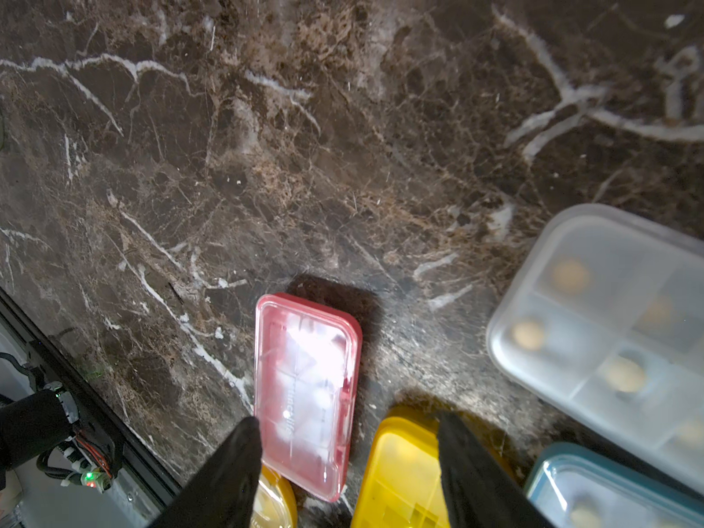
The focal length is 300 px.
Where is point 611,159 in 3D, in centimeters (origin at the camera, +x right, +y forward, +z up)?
(9.7, 11.1, 3.7)

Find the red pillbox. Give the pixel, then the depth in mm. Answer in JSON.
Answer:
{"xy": [308, 389], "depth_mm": 167}

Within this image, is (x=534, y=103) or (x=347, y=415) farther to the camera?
(x=347, y=415)

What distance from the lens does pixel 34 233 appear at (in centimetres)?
33.6

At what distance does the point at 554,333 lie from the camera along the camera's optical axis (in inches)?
4.49

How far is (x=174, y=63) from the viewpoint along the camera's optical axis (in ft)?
0.638

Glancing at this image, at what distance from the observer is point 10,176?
0.335 metres

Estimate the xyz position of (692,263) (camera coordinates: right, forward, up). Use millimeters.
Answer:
(108, 94, 0)

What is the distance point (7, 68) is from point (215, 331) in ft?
1.111

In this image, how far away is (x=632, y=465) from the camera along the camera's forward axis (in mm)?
127

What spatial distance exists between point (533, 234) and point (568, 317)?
0.112 ft

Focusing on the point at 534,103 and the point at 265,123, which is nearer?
the point at 534,103

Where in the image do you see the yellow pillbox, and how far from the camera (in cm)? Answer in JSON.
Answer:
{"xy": [404, 476], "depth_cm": 15.3}

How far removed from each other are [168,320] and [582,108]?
0.982ft

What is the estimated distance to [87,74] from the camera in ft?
0.778

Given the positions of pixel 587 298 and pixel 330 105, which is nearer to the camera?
pixel 587 298

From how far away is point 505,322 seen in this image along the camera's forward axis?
4.79 inches

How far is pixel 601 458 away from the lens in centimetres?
12.2

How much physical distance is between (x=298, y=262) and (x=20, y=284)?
0.454 metres
